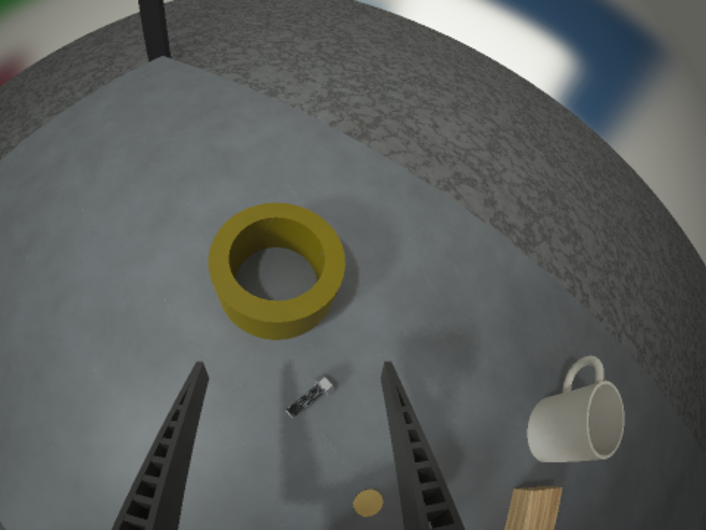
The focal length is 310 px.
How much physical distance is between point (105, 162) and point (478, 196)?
1.634 meters

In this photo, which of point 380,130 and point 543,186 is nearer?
point 380,130

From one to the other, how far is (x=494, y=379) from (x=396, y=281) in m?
0.144

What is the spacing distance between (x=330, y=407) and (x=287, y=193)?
0.736 feet

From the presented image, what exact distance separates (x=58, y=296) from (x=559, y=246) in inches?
80.21

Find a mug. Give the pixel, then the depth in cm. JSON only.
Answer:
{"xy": [568, 420], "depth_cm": 21.3}

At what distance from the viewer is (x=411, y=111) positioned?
73.18 inches

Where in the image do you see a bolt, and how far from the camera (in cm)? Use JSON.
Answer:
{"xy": [311, 395], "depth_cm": 22.5}

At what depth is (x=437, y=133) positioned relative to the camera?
5.871 feet

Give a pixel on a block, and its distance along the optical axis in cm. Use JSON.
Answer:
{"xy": [534, 508], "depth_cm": 19.4}

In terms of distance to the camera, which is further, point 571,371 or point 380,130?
point 380,130

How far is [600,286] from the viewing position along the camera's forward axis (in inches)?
59.70

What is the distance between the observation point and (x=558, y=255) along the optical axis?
4.991ft

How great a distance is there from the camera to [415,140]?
5.531 ft

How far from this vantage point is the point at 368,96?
1.842 m

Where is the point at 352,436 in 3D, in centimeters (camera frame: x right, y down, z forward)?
(0.3, 13.9, 22.7)

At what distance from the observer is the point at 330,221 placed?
32.6cm

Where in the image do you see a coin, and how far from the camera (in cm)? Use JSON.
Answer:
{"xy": [368, 502], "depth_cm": 20.0}

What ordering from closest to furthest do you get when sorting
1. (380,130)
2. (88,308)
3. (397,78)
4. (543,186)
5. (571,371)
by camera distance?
(88,308) < (571,371) < (380,130) < (543,186) < (397,78)

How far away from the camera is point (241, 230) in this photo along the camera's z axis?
9.52 inches

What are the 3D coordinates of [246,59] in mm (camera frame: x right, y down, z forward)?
(-739, -1529, 1858)
